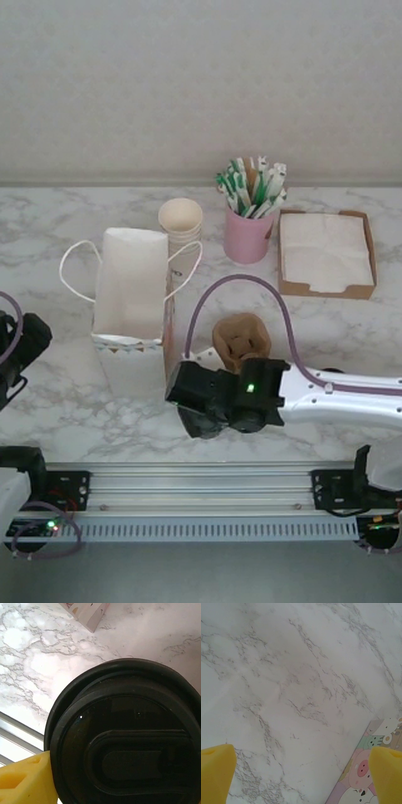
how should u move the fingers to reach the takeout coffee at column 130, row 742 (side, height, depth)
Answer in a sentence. I can touch the takeout coffee at column 130, row 742 with my fingertips by moving 0.2 centimeters to the right, 1.8 centimeters up and 0.6 centimeters back.
